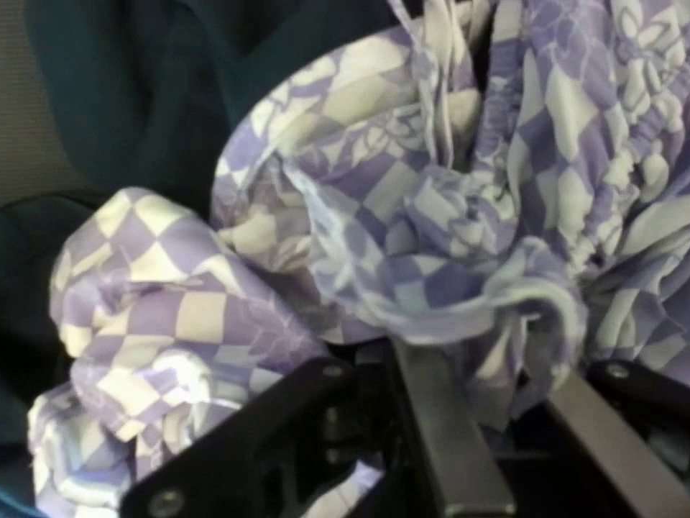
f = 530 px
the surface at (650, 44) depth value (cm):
13.1
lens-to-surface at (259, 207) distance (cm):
14.8
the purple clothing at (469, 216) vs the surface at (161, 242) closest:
purple clothing at (469, 216)
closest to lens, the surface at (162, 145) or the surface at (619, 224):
surface at (619, 224)
